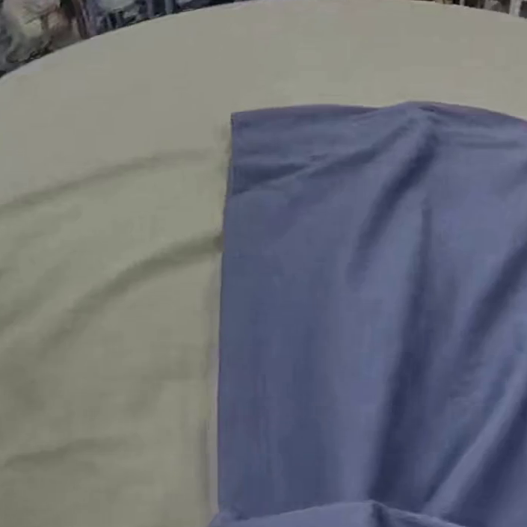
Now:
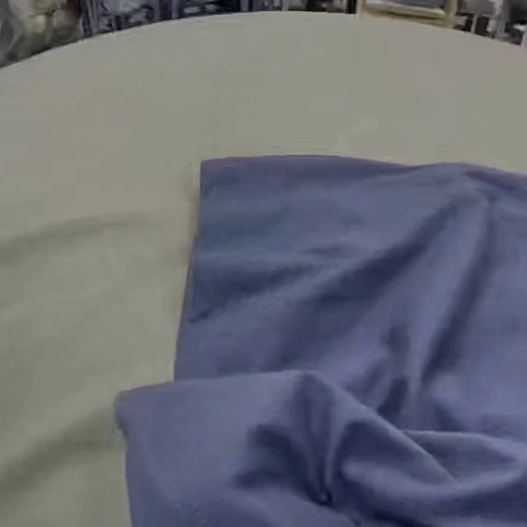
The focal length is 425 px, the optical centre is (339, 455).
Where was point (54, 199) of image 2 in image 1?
[119, 143]
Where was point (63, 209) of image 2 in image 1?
[130, 147]
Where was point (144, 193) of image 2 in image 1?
[191, 133]
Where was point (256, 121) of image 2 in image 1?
[267, 84]
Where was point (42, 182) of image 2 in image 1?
[105, 135]
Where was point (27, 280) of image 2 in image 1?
[112, 186]
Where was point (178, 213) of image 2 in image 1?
[219, 141]
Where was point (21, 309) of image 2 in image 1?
[111, 201]
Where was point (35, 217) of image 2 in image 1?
[107, 154]
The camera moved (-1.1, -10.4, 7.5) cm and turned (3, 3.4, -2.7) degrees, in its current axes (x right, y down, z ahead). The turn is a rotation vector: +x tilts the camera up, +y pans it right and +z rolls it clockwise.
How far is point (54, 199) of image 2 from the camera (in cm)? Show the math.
Match in image 1: (119, 143)
Lens distortion: too large to triangulate
Estimated depth ≈ 20.6 cm
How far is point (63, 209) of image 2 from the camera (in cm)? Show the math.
Match in image 1: (130, 147)
Lens distortion: too large to triangulate
Estimated depth ≈ 19.9 cm
